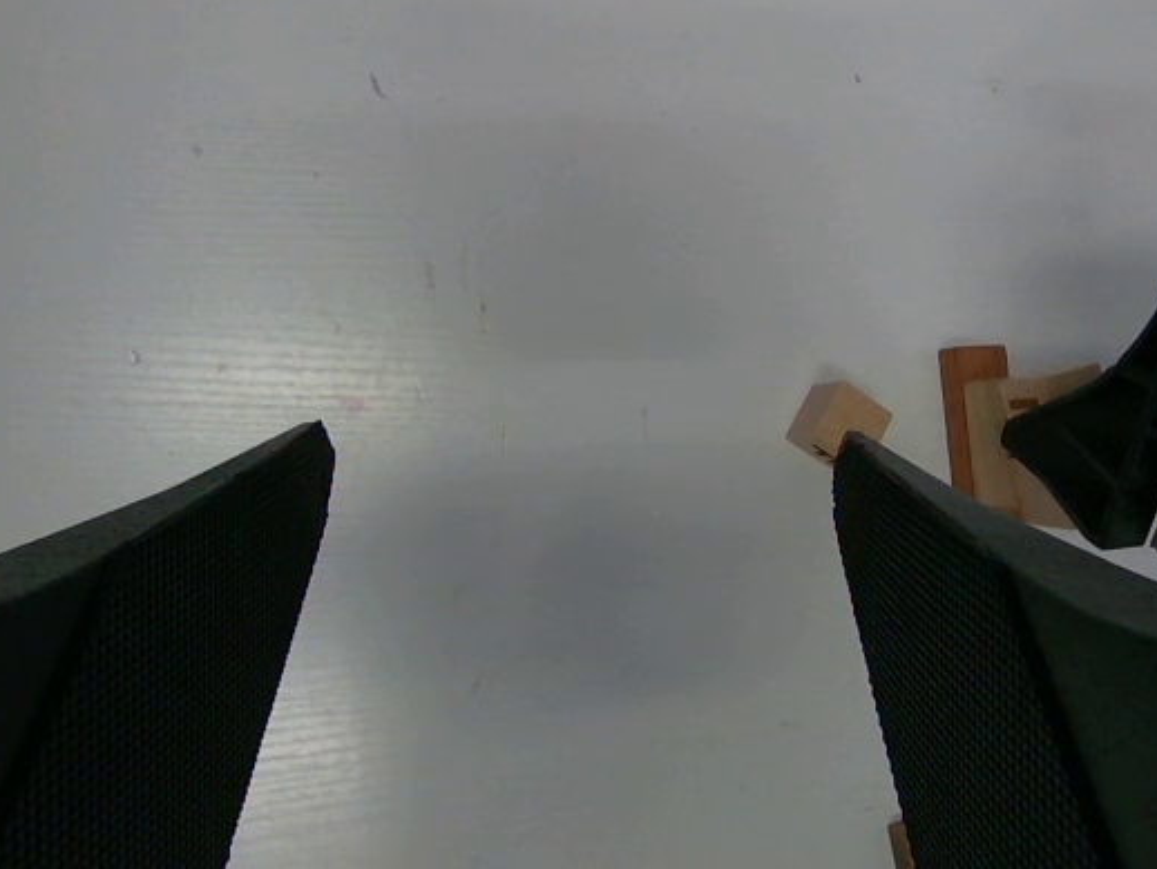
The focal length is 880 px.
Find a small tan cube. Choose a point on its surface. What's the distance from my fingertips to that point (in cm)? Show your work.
Where the fingertips would meet: at (576, 442), depth: about 14.9 cm
Small tan cube: at (834, 409), depth: about 39.0 cm
Forward = object depth - fingertip depth = 39.0 - 14.9 = 24.1 cm
Right of the fingertips: about 10.5 cm
Down from the fingertips: about 1.4 cm
Straight-line distance = sqrt(forward^2 + right^2 + down^2) = sqrt(24.1^2 + 10.5^2 + 1.4^2) = 26.3 cm
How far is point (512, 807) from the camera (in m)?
0.36
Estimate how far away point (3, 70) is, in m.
0.35
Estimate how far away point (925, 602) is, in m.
0.10
